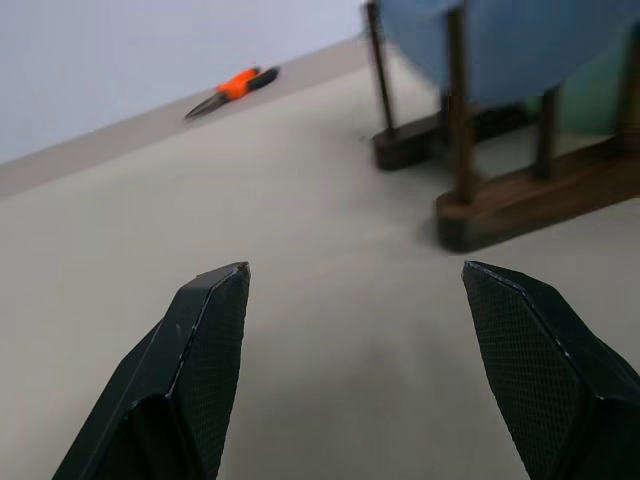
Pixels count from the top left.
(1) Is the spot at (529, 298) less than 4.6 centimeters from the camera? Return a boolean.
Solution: false
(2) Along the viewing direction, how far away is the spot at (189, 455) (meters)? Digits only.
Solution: 0.063
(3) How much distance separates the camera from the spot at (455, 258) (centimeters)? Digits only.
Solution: 17.5
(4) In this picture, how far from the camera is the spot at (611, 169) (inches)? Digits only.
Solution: 7.2
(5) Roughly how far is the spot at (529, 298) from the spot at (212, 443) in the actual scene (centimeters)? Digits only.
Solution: 6.5
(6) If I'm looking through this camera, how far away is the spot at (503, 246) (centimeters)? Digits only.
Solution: 17.6
